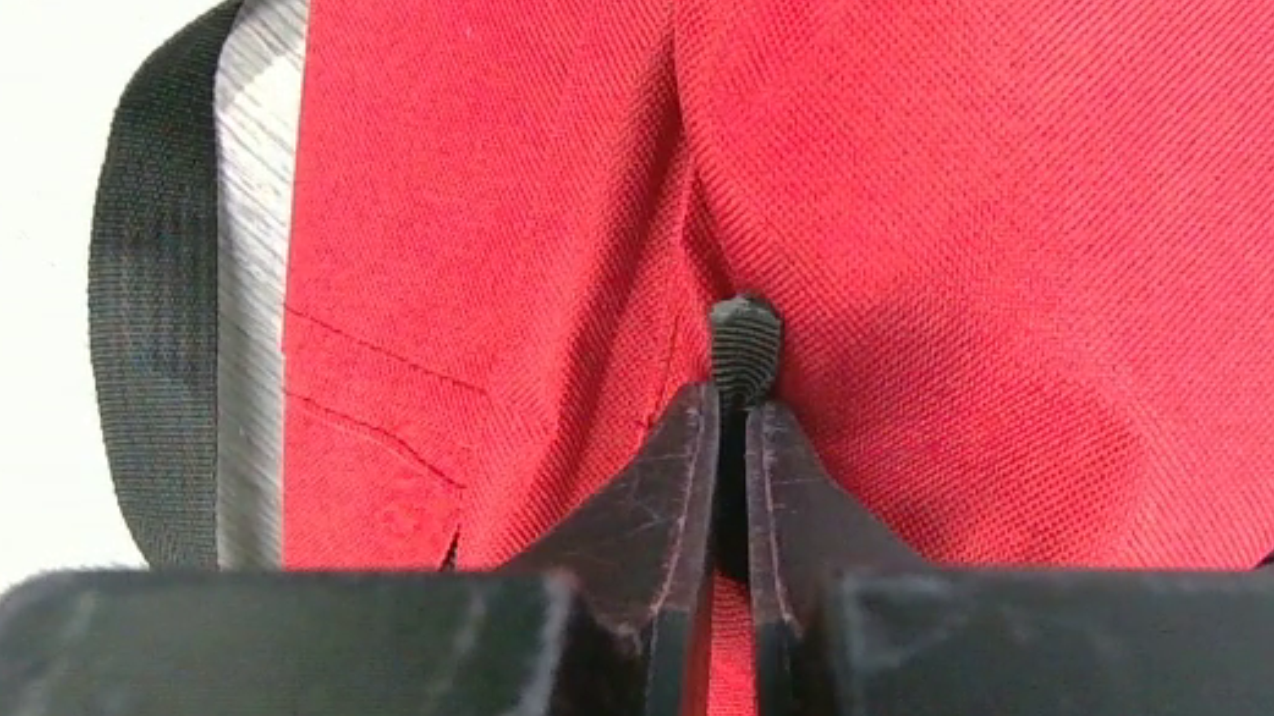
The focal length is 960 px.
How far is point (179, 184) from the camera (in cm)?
22.2
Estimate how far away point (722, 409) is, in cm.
14.1
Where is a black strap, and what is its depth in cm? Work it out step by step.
Position in the image: (155, 206)
Opposite edges: (132, 532), (216, 8)
Apparent size = √((216 − 132)² + (532 − 8)²) = 531 px
True size ≈ 12.2 cm
Depth = focal length × true size / apparent size = 960 × 12.2 / 531 = 22.1 cm
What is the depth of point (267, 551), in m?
0.237
